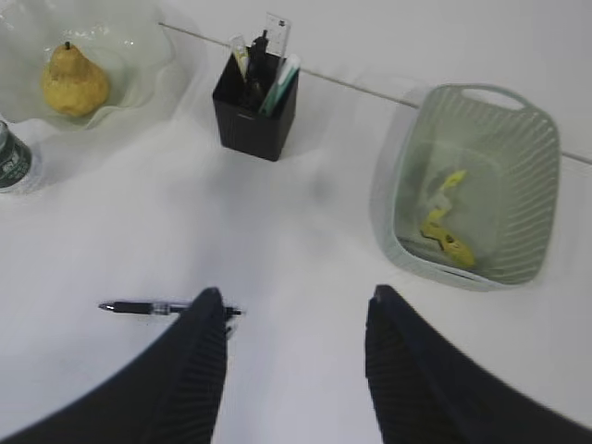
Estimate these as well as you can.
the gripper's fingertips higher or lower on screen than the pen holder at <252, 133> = lower
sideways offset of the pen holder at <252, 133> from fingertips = 4 cm left
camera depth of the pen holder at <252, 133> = 51 cm
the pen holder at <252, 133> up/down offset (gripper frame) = 7 cm down
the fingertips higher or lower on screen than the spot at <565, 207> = lower
